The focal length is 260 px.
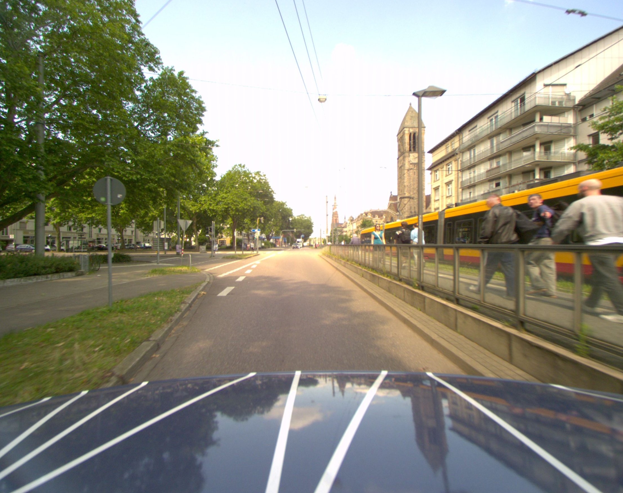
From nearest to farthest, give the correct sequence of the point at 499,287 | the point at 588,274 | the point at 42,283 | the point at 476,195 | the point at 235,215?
the point at 588,274 < the point at 499,287 < the point at 42,283 < the point at 476,195 < the point at 235,215

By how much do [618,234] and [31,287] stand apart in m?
14.1

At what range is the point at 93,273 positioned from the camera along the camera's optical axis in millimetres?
11784

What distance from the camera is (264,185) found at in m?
51.4

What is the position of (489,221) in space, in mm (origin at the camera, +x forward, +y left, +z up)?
(4363, -2907, 407)

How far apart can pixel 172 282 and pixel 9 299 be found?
4383mm

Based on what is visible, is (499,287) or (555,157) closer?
(499,287)

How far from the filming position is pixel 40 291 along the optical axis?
24.9ft

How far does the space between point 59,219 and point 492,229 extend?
58.2 meters

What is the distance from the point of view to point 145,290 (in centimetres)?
830

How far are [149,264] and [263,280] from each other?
45.6ft

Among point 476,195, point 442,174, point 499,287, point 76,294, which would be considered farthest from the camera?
point 442,174

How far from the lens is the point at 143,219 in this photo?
193ft

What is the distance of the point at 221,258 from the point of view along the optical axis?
25968 mm

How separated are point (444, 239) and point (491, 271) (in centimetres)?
1179

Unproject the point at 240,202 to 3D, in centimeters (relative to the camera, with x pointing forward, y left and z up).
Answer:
(4740, 1372, 829)

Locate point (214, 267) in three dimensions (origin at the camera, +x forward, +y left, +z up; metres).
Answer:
(17.23, 6.76, -1.43)

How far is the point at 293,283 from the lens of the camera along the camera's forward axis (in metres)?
10.4

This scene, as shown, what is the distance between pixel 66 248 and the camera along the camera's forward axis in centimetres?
4239

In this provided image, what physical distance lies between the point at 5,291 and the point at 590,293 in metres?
13.0

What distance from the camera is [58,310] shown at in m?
5.68

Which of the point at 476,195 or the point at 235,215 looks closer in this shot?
the point at 476,195

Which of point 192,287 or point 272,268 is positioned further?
point 272,268
